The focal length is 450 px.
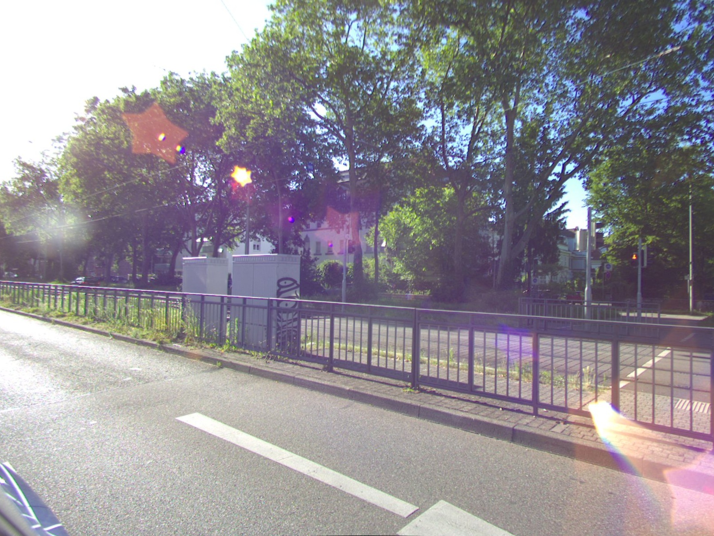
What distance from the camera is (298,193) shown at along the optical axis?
37.1m

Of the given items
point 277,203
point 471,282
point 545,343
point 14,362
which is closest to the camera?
point 14,362

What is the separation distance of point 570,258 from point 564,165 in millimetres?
60354

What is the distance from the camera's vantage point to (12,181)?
62.6 metres

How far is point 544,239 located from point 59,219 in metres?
68.8

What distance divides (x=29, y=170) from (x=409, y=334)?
7109 cm

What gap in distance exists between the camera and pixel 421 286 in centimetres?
4886

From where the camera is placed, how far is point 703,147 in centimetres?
1666

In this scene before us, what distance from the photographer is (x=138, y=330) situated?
9.99m

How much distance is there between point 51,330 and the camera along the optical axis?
1181 centimetres

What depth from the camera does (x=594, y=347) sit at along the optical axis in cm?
969

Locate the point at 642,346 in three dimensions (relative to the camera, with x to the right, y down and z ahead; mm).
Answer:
(6599, 1760, 10082)

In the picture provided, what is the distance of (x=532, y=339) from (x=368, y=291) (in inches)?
683

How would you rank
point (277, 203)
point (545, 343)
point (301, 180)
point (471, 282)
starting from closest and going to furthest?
1. point (545, 343)
2. point (301, 180)
3. point (277, 203)
4. point (471, 282)

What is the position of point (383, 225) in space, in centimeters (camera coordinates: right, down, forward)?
(295, -457, 4890)

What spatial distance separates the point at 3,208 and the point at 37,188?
4962 millimetres

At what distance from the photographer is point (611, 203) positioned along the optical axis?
36464 mm

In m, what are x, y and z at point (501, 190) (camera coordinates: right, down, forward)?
(8.58, -4.46, 26.18)

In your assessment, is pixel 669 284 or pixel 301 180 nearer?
pixel 301 180

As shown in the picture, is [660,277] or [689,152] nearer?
[689,152]

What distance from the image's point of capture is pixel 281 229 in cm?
3333

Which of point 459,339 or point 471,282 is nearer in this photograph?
point 459,339

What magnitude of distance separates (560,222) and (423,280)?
20.0 m
